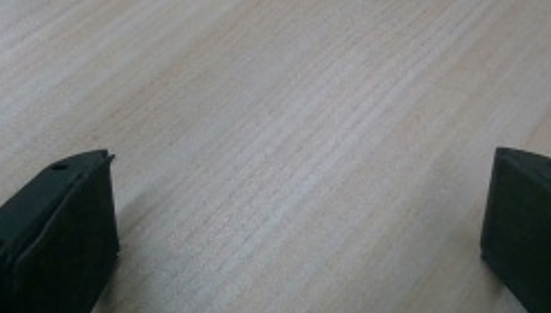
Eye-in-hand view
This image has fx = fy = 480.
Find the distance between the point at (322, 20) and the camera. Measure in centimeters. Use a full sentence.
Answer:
From the viewpoint of this photo, the point at (322, 20) is 14 cm away.
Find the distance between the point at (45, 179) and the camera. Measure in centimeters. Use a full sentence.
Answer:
From the viewpoint of this photo, the point at (45, 179) is 7 cm away.
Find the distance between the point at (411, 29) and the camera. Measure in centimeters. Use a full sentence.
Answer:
From the viewpoint of this photo, the point at (411, 29) is 13 cm away.
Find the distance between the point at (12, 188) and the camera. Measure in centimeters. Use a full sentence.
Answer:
From the viewpoint of this photo, the point at (12, 188) is 11 cm away.
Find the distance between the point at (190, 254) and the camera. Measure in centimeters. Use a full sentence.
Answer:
From the viewpoint of this photo, the point at (190, 254) is 10 cm away.
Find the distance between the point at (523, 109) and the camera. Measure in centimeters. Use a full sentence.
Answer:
From the viewpoint of this photo, the point at (523, 109) is 12 cm away.
